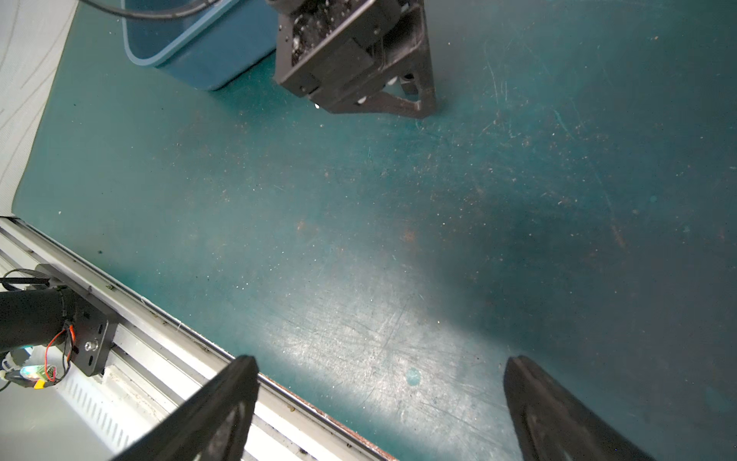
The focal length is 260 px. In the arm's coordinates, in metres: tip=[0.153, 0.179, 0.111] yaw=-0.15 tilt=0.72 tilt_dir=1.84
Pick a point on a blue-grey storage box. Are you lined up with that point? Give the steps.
Blue-grey storage box: at (203, 47)
Going straight down, the gripper lands at: (422, 326)
Gap right in the picture ≈ -0.195 m
Gap up in the picture ≈ 0.234 m
Picture right, in the arm's axes = (cos(yaw), sin(yaw)) = (cos(-0.15), sin(-0.15)) = (0.989, -0.149)
Picture up, in the arm's axes = (-sin(yaw), cos(yaw)) = (0.149, 0.989)
Move = gap right × picture right + gap up × picture up = -0.195 × (0.989, -0.149) + 0.234 × (0.149, 0.989) = (-0.158, 0.260) m
Goal = tip + move = (0.153, 0.179) + (-0.158, 0.260) = (-0.005, 0.439) m
Length of the move = √((-0.158)² + 0.260²) = 0.304 m
Lined up (within 0.02 m)? 0.304 ≥ 0.02, so no
